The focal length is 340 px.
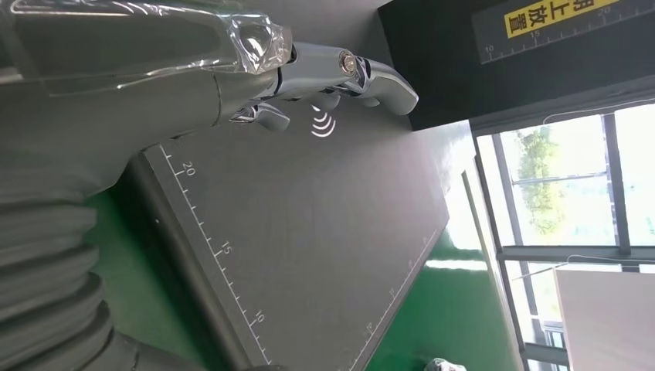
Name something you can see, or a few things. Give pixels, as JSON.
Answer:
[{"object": "white wave symbol", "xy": [327, 127]}]

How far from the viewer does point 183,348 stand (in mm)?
174
